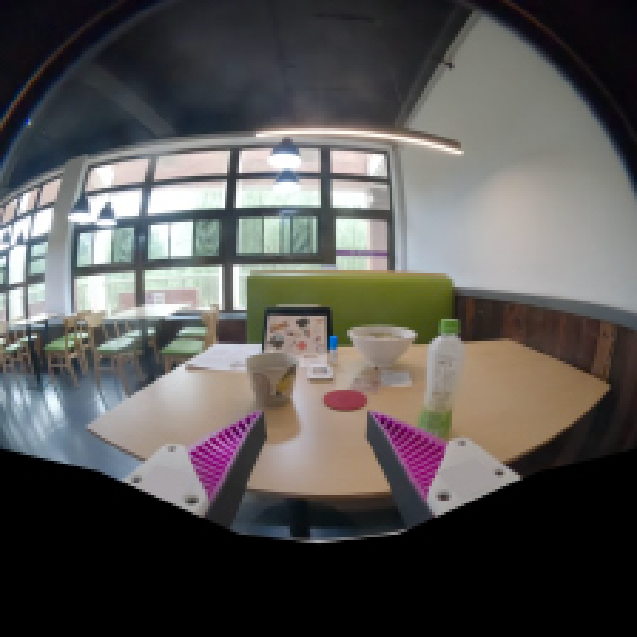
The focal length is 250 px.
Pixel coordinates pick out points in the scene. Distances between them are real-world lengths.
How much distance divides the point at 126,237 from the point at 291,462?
12.823 ft

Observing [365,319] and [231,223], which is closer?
[365,319]

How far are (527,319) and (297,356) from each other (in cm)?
98.4

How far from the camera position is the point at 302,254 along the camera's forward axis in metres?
3.269

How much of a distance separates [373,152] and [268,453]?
398.8cm

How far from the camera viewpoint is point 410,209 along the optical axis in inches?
107.04

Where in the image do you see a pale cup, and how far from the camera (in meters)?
(274, 373), 0.450 meters

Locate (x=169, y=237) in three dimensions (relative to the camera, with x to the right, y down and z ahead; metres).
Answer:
(-2.095, -1.122, 2.897)

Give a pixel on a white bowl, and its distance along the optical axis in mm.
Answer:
(385, 348), 631 mm

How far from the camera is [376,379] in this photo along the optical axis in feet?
1.981

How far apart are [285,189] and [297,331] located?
209.5 centimetres

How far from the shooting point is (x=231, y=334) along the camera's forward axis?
3027mm

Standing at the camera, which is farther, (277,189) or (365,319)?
(277,189)

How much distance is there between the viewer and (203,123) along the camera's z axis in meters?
2.348

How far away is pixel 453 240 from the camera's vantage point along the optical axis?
1.852 metres

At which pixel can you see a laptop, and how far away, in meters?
[300, 331], 0.891 meters

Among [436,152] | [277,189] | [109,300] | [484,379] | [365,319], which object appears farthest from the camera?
[109,300]

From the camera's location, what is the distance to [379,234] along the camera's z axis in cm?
333.5

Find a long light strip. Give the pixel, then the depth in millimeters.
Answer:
(365, 135), 1073 millimeters

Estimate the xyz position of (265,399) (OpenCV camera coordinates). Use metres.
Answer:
(-0.104, 0.162, 0.466)

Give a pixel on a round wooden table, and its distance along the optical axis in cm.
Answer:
(499, 399), 41.4 cm

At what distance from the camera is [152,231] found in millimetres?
2816

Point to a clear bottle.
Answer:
[442, 376]
